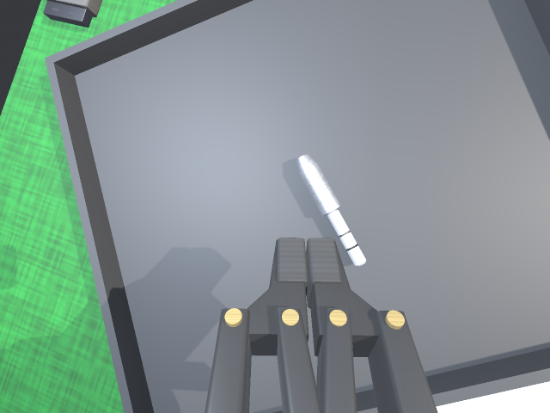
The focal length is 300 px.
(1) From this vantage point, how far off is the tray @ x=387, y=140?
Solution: About 15.5cm.
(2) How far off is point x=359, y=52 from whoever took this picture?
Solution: About 16.0cm.
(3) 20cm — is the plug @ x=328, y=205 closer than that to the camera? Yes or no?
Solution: Yes.
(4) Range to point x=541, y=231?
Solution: About 14.0cm.
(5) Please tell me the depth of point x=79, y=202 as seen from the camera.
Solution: About 16.3cm.
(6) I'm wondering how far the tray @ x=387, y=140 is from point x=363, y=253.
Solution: About 6.0cm.
